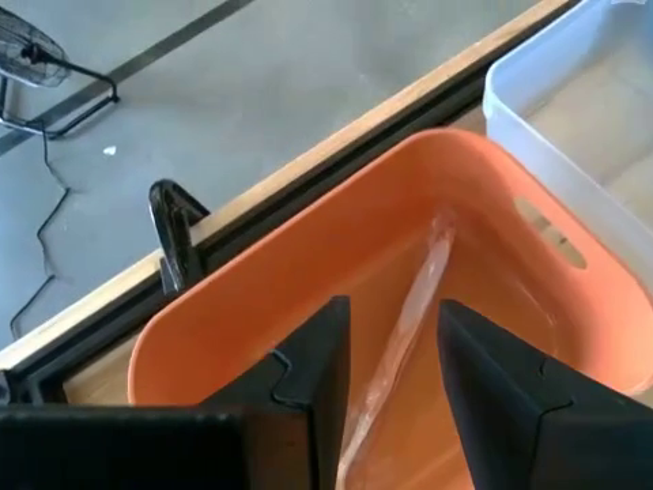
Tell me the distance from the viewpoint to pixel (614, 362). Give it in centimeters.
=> about 18.6 centimeters
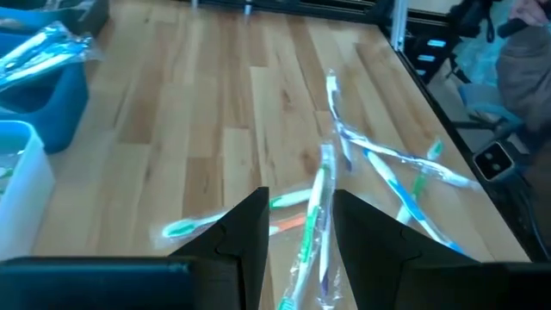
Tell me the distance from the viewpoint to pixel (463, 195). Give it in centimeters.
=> about 37.5 centimeters
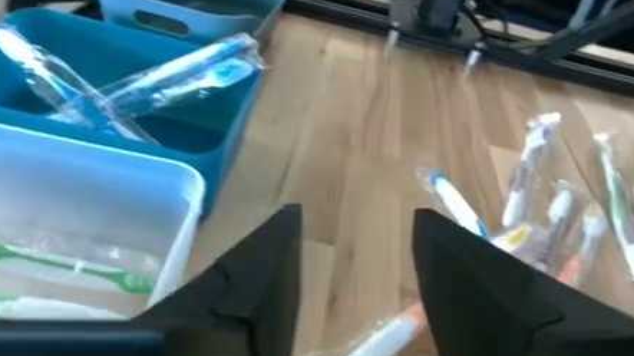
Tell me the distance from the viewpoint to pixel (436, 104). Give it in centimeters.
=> about 49.1 centimeters
